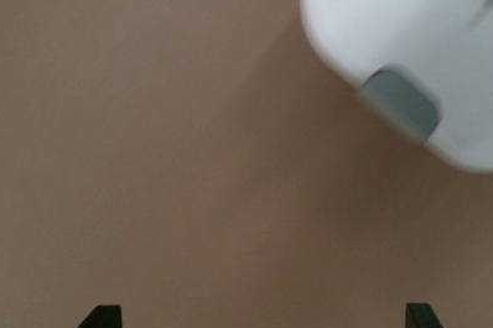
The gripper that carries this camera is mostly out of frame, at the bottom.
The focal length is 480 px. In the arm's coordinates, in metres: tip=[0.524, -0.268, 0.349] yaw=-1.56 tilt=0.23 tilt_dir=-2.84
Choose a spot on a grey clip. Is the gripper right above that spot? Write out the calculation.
Grey clip: pixel (400, 100)
Where the gripper would land: (261, 93)
Offset right in the image ≈ 0.102 m
Offset up in the image ≈ 0.025 m
Image right, in the arm's axes = (cos(yaw), sin(yaw)) = (cos(-1.56), sin(-1.56)) = (0.011, -1.000)
Image up, in the arm's axes = (-sin(yaw), cos(yaw)) = (1.000, 0.011)
Move = offset right × image right + offset up × image up = 0.102 × (0.011, -1.000) + 0.025 × (1.000, 0.011) = (0.026, -0.102) m
New position = tip + move = (0.524, -0.268) + (0.026, -0.102) = (0.550, -0.370) m
Length of the move = √(0.026² + (-0.102)²) = 0.105 m
Lined up (within 0.02 m)? 0.105 ≥ 0.02, so no
